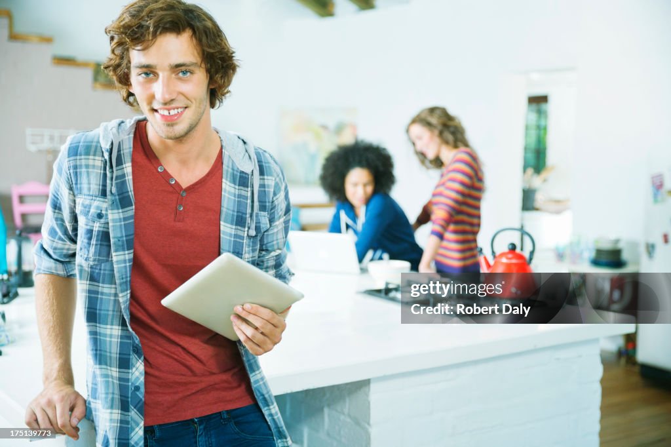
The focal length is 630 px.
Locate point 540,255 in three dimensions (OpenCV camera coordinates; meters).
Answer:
(1.67, 0.26, 5.09)

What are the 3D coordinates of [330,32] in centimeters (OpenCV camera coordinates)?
(-5, -209, 682)

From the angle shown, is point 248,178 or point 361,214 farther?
point 361,214

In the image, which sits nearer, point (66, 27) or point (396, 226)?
point (396, 226)

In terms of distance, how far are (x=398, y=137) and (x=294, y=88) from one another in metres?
1.56

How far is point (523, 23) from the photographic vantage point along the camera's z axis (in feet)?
16.6

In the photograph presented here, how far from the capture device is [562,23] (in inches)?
187

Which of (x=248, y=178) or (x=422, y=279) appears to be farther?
(x=422, y=279)

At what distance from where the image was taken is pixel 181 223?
1.12m

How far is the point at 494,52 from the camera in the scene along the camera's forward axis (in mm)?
5328

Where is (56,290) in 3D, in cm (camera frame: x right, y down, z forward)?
(-51, 12, 113)

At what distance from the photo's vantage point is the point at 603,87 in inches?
178

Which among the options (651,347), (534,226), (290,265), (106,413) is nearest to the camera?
(106,413)

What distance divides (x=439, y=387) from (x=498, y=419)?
0.25m

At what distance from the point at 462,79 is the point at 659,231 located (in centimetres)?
243

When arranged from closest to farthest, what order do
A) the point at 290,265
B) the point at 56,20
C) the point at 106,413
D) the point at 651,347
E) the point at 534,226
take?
the point at 106,413
the point at 290,265
the point at 651,347
the point at 56,20
the point at 534,226

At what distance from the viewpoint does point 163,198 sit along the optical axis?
112 centimetres

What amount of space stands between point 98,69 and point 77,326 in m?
4.56

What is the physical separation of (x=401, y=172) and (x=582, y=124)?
2058 millimetres

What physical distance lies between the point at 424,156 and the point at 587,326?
1608mm

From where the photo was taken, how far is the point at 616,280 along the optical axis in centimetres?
420

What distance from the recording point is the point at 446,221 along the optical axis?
2998mm

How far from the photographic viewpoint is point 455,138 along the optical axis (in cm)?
310
